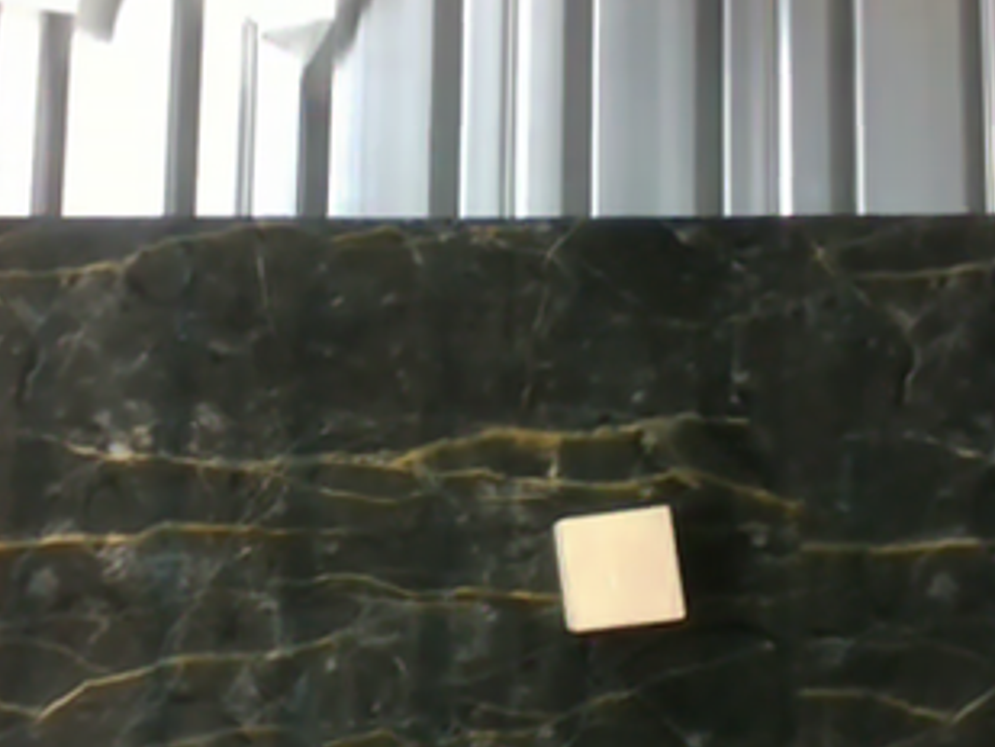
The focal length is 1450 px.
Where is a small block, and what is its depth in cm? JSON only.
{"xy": [619, 558], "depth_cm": 39.5}
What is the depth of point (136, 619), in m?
0.419
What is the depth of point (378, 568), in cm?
42.1
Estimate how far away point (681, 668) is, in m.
0.416
